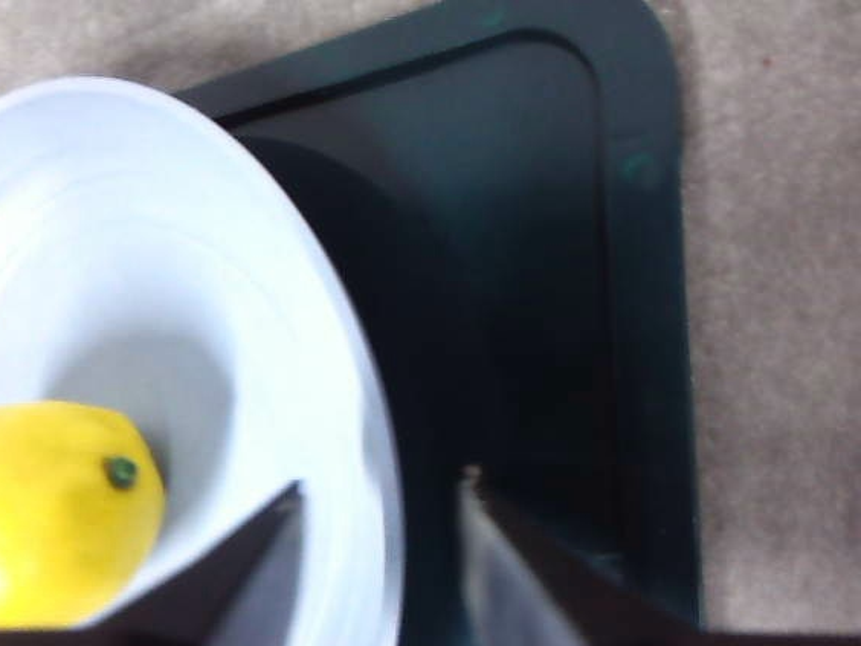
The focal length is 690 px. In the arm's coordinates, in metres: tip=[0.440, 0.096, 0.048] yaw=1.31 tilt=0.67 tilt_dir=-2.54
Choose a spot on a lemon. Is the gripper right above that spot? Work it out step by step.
Lemon: pixel (14, 512)
Going straight down, the gripper lands at: (396, 527)
Offset right in the image ≈ -0.068 m
Offset up in the image ≈ 0.000 m
Image right, in the arm's axes = (cos(yaw), sin(yaw)) = (cos(1.31), sin(1.31)) = (0.258, 0.966)
Image up, in the arm's axes = (-sin(yaw), cos(yaw)) = (-0.966, 0.258)
Move = offset right · image right + offset up · image up = -0.068 · (0.258, 0.966) + 0.000 · (-0.966, 0.258) = (-0.018, -0.066) m
Goal = tip + move = (0.440, 0.096) + (-0.018, -0.066) = (0.422, 0.030) m
Length of the move = √((-0.018)² + (-0.066)²) = 0.068 m
Lined up (within 0.02 m)? 0.068 ≥ 0.02, so no
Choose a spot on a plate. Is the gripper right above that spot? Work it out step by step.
Plate: pixel (113, 275)
Going straight down, the gripper lands at: (396, 527)
Offset right in the image ≈ -0.088 m
Offset up in the image ≈ 0.054 m
Image right, in the arm's axes = (cos(yaw), sin(yaw)) = (cos(1.31), sin(1.31)) = (0.258, 0.966)
Image up, in the arm's axes = (-sin(yaw), cos(yaw)) = (-0.966, 0.258)
Move = offset right · image right + offset up · image up = -0.088 · (0.258, 0.966) + 0.054 · (-0.966, 0.258) = (-0.075, -0.071) m
Goal = tip + move = (0.440, 0.096) + (-0.075, -0.071) = (0.365, 0.025) m
Length of the move = √((-0.075)² + (-0.071)²) = 0.103 m
Lined up (within 0.02 m)? 0.103 ≥ 0.02, so no
